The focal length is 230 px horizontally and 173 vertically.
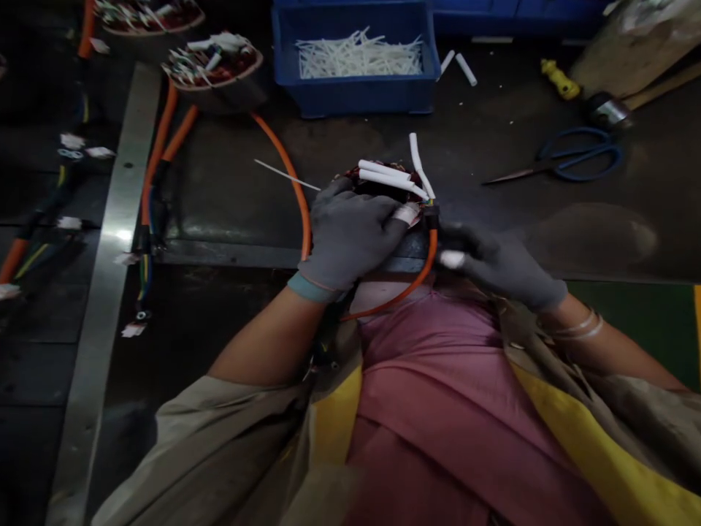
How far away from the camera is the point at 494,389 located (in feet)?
0.545

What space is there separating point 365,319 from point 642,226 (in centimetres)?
46.9

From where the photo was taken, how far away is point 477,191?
285 mm

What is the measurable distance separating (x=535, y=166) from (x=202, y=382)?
1.678ft

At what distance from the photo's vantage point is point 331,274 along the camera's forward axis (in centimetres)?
23.4

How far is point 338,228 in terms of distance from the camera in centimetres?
22.3

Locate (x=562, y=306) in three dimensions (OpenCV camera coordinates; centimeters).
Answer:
(21.8, 6.1, 19.2)

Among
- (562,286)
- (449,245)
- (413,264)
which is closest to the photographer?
(562,286)

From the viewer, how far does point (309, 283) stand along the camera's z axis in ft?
0.780

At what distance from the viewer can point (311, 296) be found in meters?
0.234

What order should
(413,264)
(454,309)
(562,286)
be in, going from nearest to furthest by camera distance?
1. (562,286)
2. (413,264)
3. (454,309)

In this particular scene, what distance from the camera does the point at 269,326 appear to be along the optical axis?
0.822 ft

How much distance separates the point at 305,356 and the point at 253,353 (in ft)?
0.164

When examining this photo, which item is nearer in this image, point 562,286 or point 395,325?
point 562,286

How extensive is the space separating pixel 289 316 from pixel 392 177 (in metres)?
0.216

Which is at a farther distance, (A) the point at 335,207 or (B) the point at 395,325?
(B) the point at 395,325

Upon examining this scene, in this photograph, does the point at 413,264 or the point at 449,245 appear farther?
the point at 413,264

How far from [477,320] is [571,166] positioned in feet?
1.063

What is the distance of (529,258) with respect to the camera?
0.637ft

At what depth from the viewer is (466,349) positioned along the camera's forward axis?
236 millimetres

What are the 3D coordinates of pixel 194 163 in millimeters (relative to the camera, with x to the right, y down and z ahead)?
(-213, -188, 392)

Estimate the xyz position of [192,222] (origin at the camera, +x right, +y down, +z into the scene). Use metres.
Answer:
(-0.211, -0.075, 0.385)

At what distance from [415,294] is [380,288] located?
7.0 centimetres
